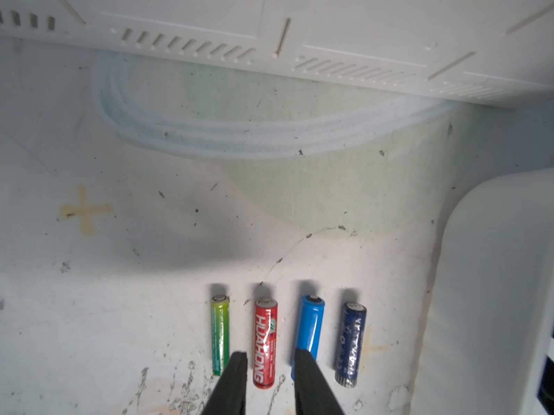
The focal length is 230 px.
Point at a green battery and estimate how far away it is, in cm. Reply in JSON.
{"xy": [221, 300], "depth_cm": 13.1}
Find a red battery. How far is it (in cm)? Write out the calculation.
Position in the image: (265, 304)
Opposite edges: (263, 388), (266, 298)
Span in the image = √((266 − 263)² + (388 − 298)²) = 90 px
Actual span ≈ 5.0 cm
Depth = focal length × actual span ÷ span in the image = 230 × 5.0 ÷ 90 = 12.8 cm
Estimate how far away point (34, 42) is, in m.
0.107
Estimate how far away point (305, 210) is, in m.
0.137
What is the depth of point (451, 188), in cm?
14.9
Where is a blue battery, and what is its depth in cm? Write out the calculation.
Position in the image: (348, 360)
Opposite edges: (344, 386), (356, 303)
Span in the image = √((356 − 344)² + (386 − 303)²) = 84 px
Actual span ≈ 5.0 cm
Depth = focal length × actual span ÷ span in the image = 230 × 5.0 ÷ 84 = 13.7 cm
